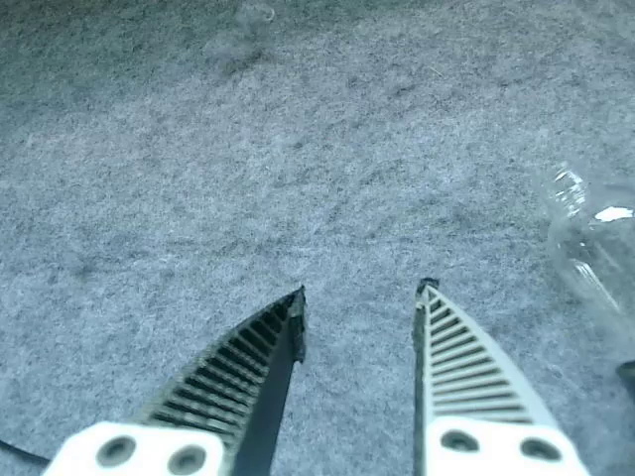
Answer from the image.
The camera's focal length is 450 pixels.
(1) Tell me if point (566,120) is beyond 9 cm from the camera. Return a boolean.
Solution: true
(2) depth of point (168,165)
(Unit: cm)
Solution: That's 23.3 cm.
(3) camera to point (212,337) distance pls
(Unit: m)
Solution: Estimated at 0.191 m.
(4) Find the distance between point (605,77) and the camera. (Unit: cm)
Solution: I'd estimate 20.4 cm.
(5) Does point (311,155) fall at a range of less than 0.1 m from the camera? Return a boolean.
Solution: false
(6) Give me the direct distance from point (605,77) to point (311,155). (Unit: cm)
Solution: My estimate is 13.9 cm.
